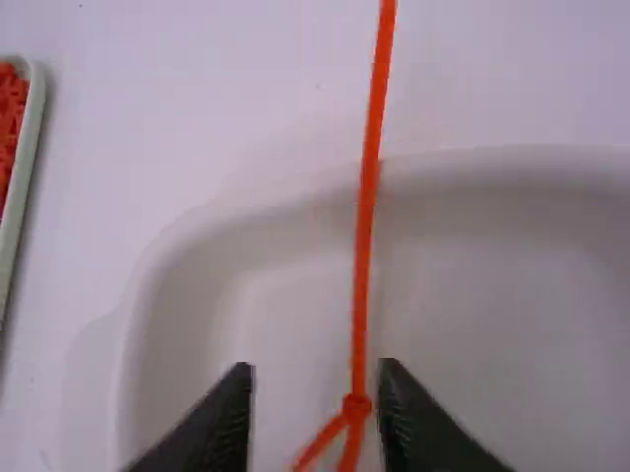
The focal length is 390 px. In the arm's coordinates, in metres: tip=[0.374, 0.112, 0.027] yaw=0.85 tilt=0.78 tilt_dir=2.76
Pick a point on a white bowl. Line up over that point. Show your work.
White bowl: pixel (198, 296)
Where the gripper would land: (368, 369)
Gap right in the image ~ -0.069 m
Gap up in the image ~ 0.030 m
Image right, in the arm's axes = (cos(yaw), sin(yaw)) = (cos(0.85), sin(0.85)) = (0.660, 0.751)
Image up, in the arm's axes = (-sin(yaw), cos(yaw)) = (-0.751, 0.660)
Move = gap right * image right + gap up * image up = -0.069 * (0.660, 0.751) + 0.030 * (-0.751, 0.660) = (-0.068, -0.032) m
New position = tip + move = (0.374, 0.112) + (-0.068, -0.032) = (0.306, 0.080) m
Length of the move = sqrt((-0.068)**2 + (-0.032)**2) = 0.075 m
Lined up before moving (within 0.02 m)? 0.075 >= 0.02, so no
